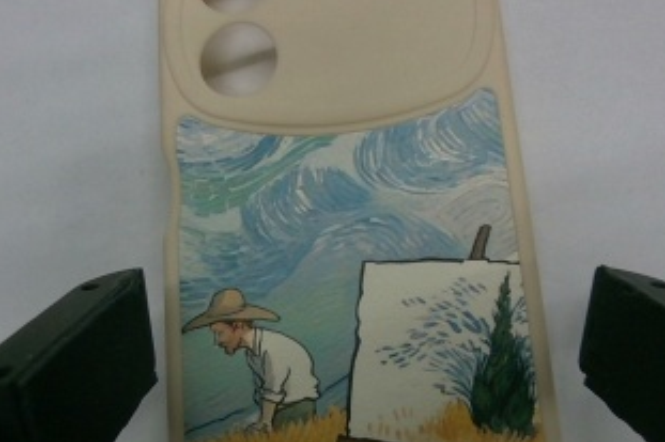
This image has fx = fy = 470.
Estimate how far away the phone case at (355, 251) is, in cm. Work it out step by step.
Actual size ≈ 8.5 cm
Endpoints: (168, 255), (534, 248)
Size in the image = √((534 - 168)² + (255 - 248)²) = 366 px
Distance from the camera = focal length × actual size / size in the image = 470 × 8.5 / 366 = 10.9 cm
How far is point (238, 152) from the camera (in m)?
0.111
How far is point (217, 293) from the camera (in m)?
0.105
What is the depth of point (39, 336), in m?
0.067
